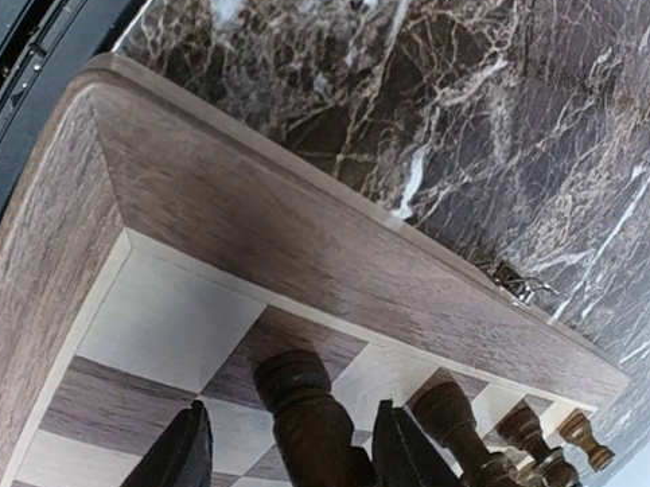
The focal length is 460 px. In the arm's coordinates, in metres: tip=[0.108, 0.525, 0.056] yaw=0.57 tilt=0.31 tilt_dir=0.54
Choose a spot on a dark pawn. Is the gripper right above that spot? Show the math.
Dark pawn: at (331, 471)
Spot straight below the gripper: (292, 429)
Offset right in the picture ~ 0.003 m
Offset up in the picture ~ 0.004 m
Picture right, in the arm's axes = (cos(yaw), sin(yaw)) = (cos(0.57), sin(0.57)) = (0.842, 0.540)
Picture up, in the arm's axes = (-sin(yaw), cos(yaw)) = (-0.540, 0.842)
Move = offset right * picture right + offset up * picture up = 0.003 * (0.842, 0.540) + 0.004 * (-0.540, 0.842) = (0.000, 0.005) m
Target = tip + move = (0.108, 0.525) + (0.000, 0.005) = (0.108, 0.530) m
Distance to move = sqrt(0.000**2 + 0.005**2) = 0.005 m
Lined up (within 0.02 m)? 0.005 < 0.02, so yes
